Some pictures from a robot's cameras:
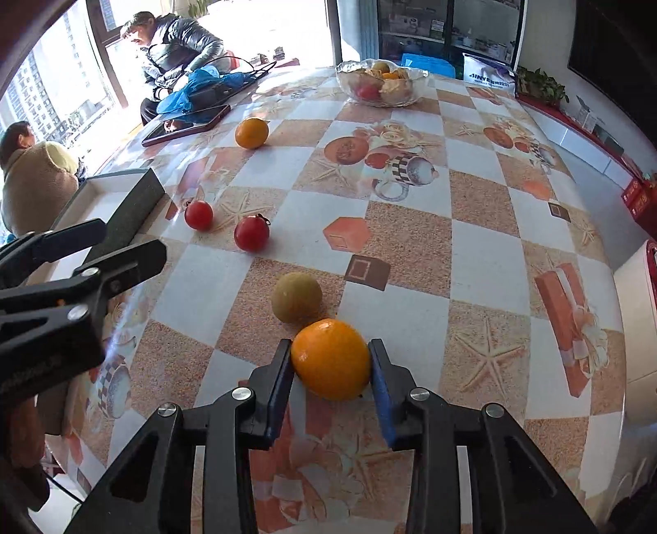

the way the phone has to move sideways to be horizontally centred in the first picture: right.
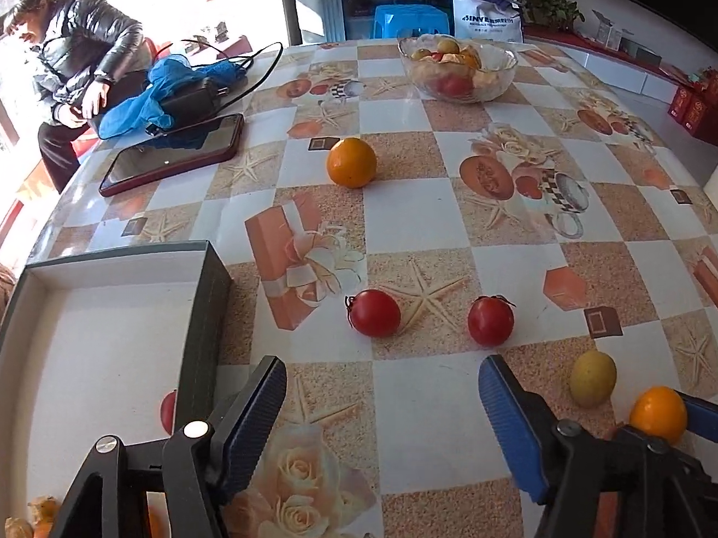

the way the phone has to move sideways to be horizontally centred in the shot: right.
